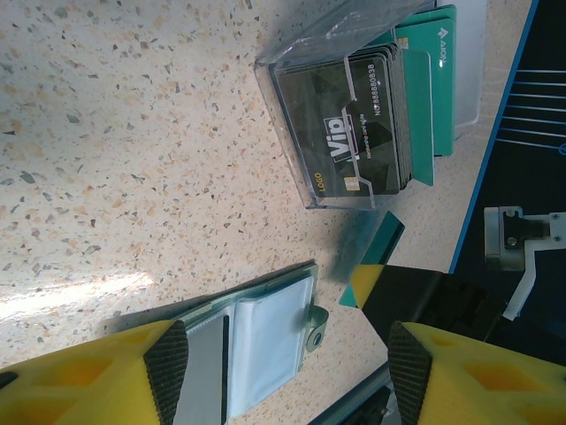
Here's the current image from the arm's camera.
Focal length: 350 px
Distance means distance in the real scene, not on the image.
**Point 427,397 and point 340,266: distance? A rough figure will do.**
approximately 24 centimeters

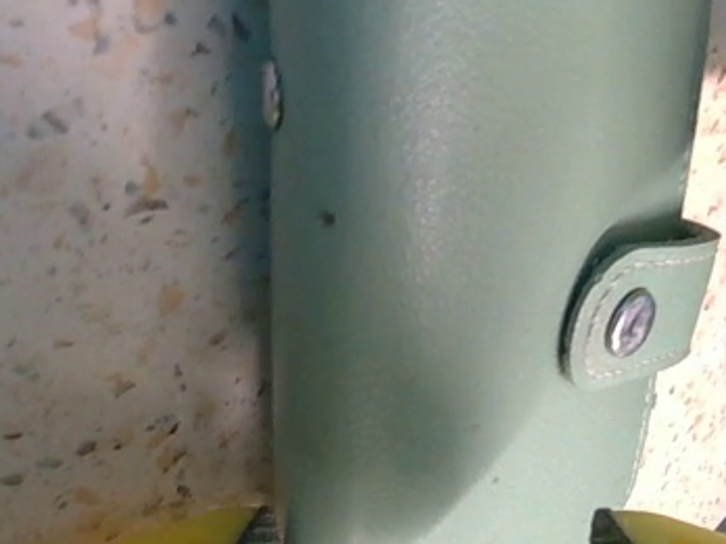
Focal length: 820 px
**Point 631,19 and point 57,63: distance? A rough figure will do.**
approximately 6 centimeters

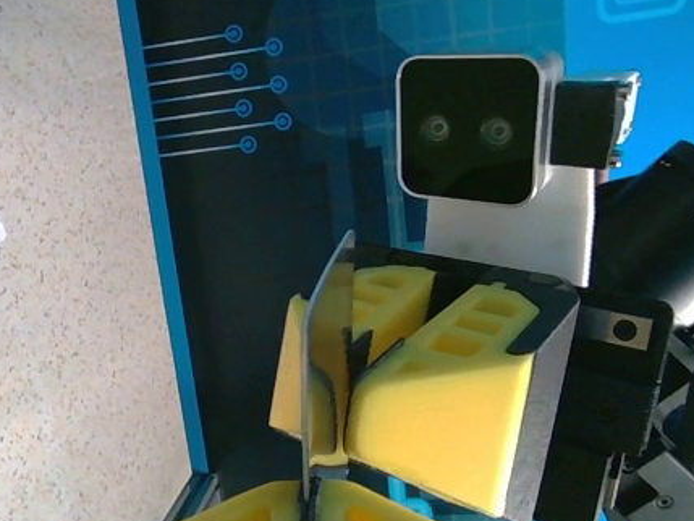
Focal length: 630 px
**Point 400,144 and point 583,29: distance? A rough figure will do.**
approximately 49 centimeters

